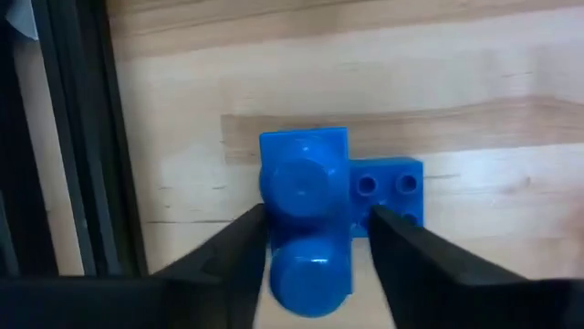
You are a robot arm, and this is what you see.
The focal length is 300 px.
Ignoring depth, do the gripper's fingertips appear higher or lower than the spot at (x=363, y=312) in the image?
In the image, the gripper's fingertips appear higher than the spot at (x=363, y=312).

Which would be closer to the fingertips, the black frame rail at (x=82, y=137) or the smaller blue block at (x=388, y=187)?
That's the smaller blue block.

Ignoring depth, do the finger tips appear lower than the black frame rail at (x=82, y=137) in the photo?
Yes.

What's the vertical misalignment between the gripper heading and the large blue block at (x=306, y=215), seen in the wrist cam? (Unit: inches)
Target offset 0.4 inches up.

